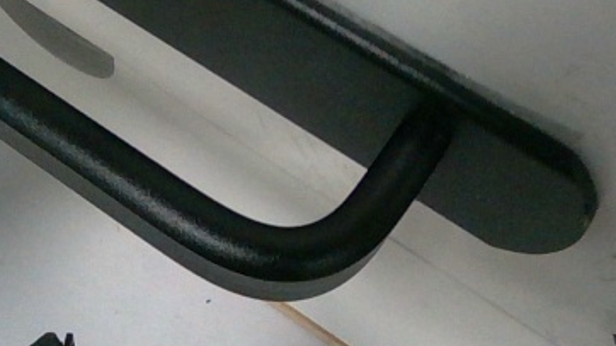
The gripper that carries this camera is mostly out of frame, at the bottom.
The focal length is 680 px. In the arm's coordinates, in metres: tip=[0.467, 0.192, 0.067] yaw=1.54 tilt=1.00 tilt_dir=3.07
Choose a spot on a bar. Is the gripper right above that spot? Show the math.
Bar: pixel (380, 193)
Going straight down, the gripper lands at: (314, 334)
Error right in the picture ≈ 0.004 m
Error up in the picture ≈ 0.010 m
Picture right, in the arm's axes = (cos(yaw), sin(yaw)) = (cos(1.54), sin(1.54)) = (0.031, 1.000)
Picture up, in the arm's axes = (-sin(yaw), cos(yaw)) = (-1.000, 0.031)
Move = error right × picture right + error up × picture up = 0.004 × (0.031, 1.000) + 0.010 × (-1.000, 0.031) = (-0.010, 0.004) m
New position = tip + move = (0.467, 0.192) + (-0.010, 0.004) = (0.457, 0.196) m
Length of the move = √((-0.010)² + 0.004²) = 0.011 m
Lined up (within 0.02 m)? 0.011 < 0.02, so yes
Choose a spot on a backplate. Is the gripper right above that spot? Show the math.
Backplate: pixel (533, 193)
Going straight down, the gripper lands at: (314, 334)
Error right in the picture ≈ 0.023 m
Error up in the picture ≈ 0.012 m
Picture right, in the arm's axes = (cos(yaw), sin(yaw)) = (cos(1.54), sin(1.54)) = (0.031, 1.000)
Picture up, in the arm's axes = (-sin(yaw), cos(yaw)) = (-1.000, 0.031)
Move = error right × picture right + error up × picture up = 0.023 × (0.031, 1.000) + 0.012 × (-1.000, 0.031) = (-0.011, 0.023) m
New position = tip + move = (0.467, 0.192) + (-0.011, 0.023) = (0.456, 0.215) m
Length of the move = √((-0.011)² + 0.023²) = 0.025 m
Lined up (within 0.02 m)? 0.025 ≥ 0.02, so no
